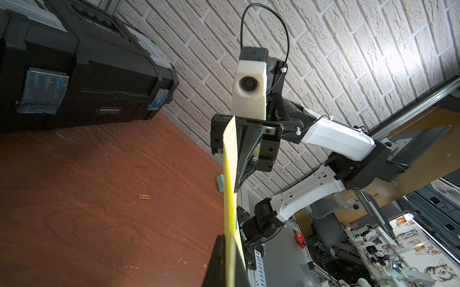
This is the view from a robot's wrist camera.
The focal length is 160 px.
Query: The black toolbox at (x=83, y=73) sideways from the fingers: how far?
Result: Left: 22.8cm
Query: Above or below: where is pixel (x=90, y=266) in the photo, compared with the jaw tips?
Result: Below
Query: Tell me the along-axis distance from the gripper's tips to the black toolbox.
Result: 21.9cm
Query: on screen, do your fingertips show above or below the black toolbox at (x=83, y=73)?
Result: Below
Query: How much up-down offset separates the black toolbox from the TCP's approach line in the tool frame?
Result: Up: 7.2cm
